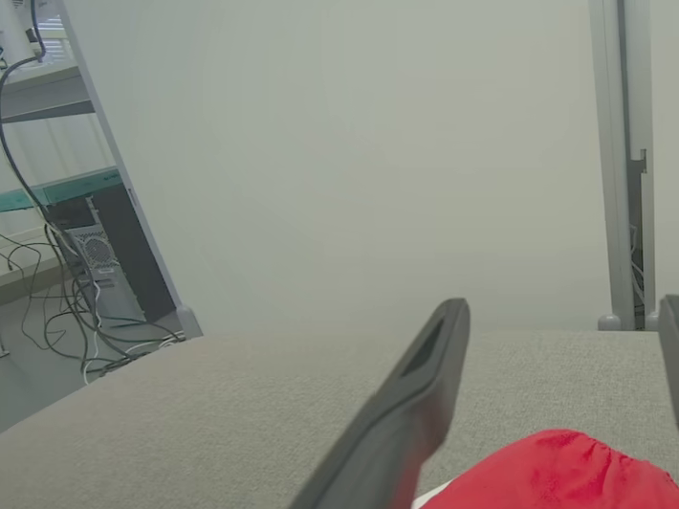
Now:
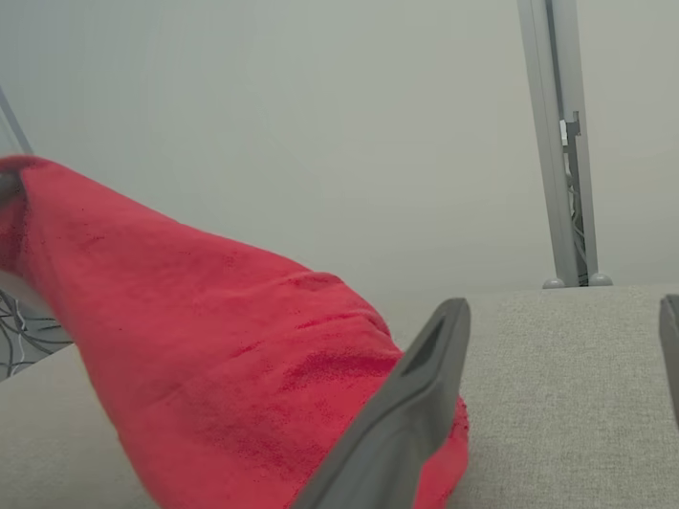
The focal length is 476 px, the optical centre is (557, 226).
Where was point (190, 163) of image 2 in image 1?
[267, 181]
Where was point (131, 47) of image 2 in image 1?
[222, 71]
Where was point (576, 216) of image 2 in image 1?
[635, 253]
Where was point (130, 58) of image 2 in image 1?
[221, 81]
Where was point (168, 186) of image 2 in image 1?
[245, 201]
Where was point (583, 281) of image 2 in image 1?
[640, 322]
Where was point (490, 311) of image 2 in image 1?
[553, 353]
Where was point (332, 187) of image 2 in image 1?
[397, 210]
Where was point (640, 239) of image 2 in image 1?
out of view
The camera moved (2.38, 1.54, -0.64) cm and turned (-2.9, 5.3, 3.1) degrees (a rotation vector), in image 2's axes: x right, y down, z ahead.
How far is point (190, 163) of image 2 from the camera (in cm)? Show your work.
In image 1: (267, 181)
Lens distortion: too large to triangulate
Depth by eye ≈ 79.7 cm
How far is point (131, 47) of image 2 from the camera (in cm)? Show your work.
In image 1: (222, 71)
Lens distortion: too large to triangulate
Depth by eye ≈ 73.0 cm
